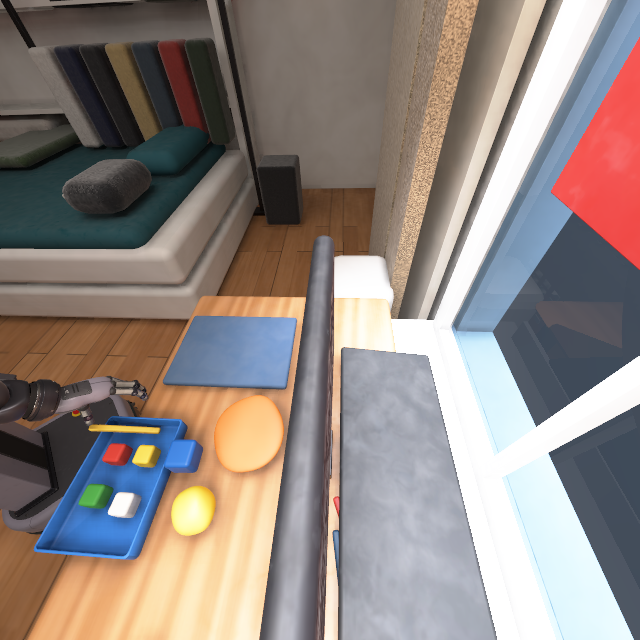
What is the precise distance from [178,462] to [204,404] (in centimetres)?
14.3

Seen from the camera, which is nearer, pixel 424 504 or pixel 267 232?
pixel 424 504

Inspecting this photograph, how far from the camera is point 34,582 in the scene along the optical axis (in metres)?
1.003

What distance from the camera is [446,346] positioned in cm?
85.5

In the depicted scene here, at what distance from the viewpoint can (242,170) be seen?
253.2 centimetres

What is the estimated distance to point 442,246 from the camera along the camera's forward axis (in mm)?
931

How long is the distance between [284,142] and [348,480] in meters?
3.192

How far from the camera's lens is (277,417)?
562 mm

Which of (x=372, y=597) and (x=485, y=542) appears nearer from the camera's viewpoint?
(x=372, y=597)

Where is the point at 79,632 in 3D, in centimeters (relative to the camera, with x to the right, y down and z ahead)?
(-34.8, 45.2, 39.8)

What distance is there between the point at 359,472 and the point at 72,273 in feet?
6.400

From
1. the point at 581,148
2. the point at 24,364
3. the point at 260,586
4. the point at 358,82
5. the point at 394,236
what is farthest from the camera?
the point at 358,82

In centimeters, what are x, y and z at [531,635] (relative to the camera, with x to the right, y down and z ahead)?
(35.2, 52.6, 45.9)

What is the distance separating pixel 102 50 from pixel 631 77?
116.07 inches

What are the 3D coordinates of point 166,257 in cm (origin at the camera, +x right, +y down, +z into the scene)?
(-83.3, -33.9, 149.5)

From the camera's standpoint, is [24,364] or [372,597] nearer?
[372,597]

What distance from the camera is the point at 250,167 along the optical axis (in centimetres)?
267.5

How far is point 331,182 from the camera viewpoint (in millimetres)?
3107

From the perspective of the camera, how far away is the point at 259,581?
0.427m

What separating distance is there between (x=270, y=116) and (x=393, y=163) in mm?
2232

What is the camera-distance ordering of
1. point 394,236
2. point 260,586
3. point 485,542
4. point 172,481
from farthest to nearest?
point 394,236 → point 485,542 → point 172,481 → point 260,586

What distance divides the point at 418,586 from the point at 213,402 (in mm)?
492

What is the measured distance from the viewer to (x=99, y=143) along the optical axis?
7.721 ft
